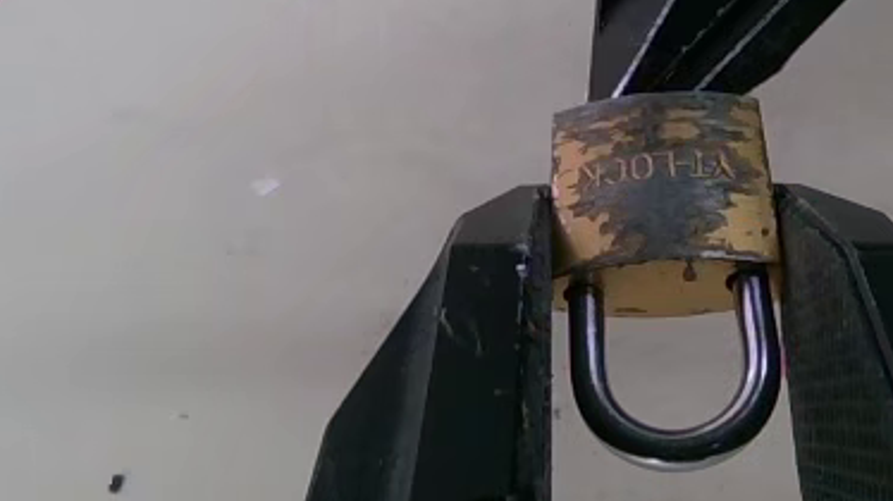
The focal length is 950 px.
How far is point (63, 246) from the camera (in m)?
0.20
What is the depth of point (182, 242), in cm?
20.0
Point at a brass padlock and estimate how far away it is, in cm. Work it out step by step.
Location: (662, 182)
Edges: (662, 93), (673, 465)
Span in pixels = √((673 - 662)² + (465 - 93)²) = 372 px
Physical span ≈ 3.7 cm
Depth = focal length × physical span / span in pixels = 950 × 3.7 / 372 = 9.4 cm
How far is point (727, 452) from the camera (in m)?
0.08
